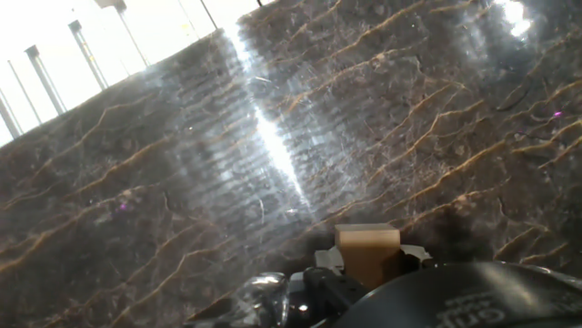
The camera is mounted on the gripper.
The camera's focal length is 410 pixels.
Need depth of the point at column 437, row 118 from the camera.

14.7 inches.

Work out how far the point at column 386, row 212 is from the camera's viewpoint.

14.5 inches.

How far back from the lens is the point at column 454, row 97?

14.7 inches.

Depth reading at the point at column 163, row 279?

14.2 inches.

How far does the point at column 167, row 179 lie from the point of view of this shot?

14.4 inches.

